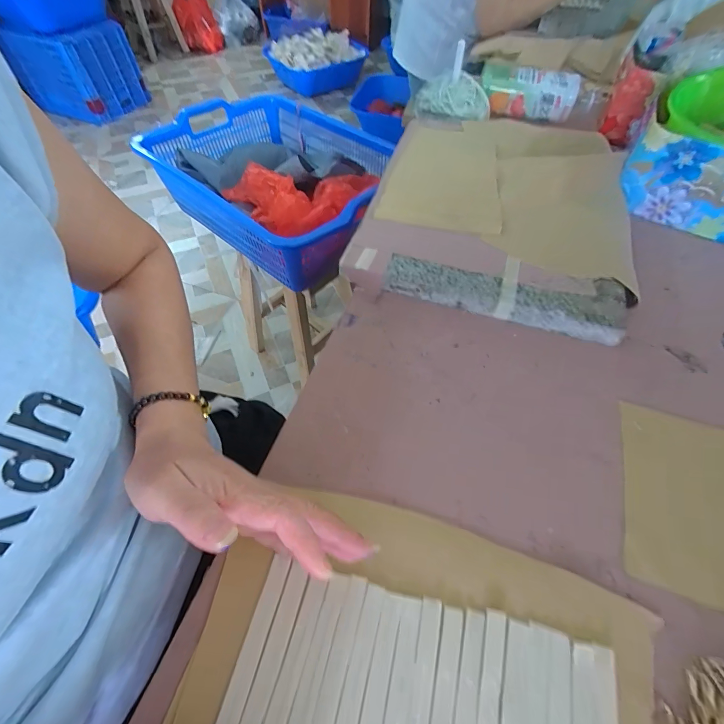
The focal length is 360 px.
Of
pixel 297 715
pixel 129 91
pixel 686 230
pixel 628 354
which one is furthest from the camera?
pixel 129 91

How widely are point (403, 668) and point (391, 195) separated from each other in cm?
49.3

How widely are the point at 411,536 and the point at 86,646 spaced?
0.698ft

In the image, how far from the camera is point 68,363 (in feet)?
0.645

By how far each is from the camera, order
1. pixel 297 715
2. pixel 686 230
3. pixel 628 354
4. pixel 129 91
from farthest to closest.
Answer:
pixel 129 91 → pixel 686 230 → pixel 628 354 → pixel 297 715

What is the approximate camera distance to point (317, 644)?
0.233 metres

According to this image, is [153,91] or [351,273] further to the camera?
[153,91]

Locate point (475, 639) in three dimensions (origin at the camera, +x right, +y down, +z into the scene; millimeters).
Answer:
(74, 181, 234)

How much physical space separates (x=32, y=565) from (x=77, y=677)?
0.086 metres

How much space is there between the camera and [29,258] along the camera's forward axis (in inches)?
7.46

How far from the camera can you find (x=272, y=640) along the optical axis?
234 mm

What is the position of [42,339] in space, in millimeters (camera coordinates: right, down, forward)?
(-169, -12, 189)

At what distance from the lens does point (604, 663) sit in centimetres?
22.5

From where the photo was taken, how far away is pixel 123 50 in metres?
1.927

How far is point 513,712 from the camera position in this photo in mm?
215

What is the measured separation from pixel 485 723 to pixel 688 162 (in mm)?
588

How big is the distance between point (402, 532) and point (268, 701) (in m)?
0.128

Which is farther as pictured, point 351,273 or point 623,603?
point 351,273

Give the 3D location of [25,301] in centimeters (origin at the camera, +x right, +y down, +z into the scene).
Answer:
(-17.6, -3.2, 18.8)

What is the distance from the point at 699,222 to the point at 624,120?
0.231 metres

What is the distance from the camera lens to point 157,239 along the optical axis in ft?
1.116

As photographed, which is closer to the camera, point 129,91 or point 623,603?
point 623,603

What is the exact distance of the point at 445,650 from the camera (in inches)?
9.07
